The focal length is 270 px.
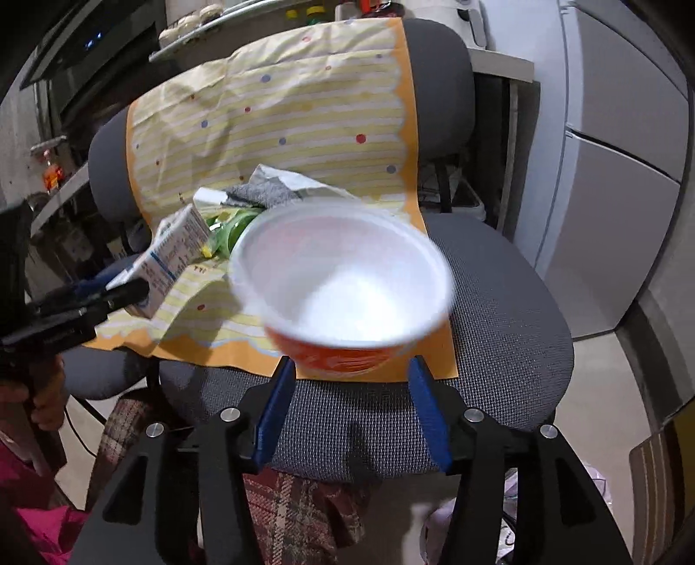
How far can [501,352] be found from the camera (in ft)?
0.631

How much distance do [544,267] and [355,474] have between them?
1.856 feet

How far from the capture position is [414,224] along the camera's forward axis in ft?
1.215

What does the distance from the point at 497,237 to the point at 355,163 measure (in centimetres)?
24.3

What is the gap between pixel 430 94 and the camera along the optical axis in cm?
30.5

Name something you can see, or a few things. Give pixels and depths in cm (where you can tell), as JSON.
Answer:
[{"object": "cluttered dark rack", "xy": [71, 243]}, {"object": "grey office chair", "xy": [499, 304], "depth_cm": 22.8}]

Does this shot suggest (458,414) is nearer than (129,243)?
Yes

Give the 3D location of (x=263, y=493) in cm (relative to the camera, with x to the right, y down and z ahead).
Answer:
(-7.6, 17.1, 17.8)

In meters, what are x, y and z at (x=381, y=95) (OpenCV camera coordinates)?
(0.047, -0.302, 0.318)

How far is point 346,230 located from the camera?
21.5 cm

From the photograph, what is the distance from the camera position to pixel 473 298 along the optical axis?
23.9 cm

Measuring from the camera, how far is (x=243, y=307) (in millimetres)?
271

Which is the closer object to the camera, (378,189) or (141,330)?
(141,330)

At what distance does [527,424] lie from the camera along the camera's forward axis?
152 mm

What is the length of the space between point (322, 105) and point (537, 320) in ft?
1.321

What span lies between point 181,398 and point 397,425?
19.0 centimetres

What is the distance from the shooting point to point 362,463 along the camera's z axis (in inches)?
6.24

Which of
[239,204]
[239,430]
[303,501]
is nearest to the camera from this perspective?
[239,430]
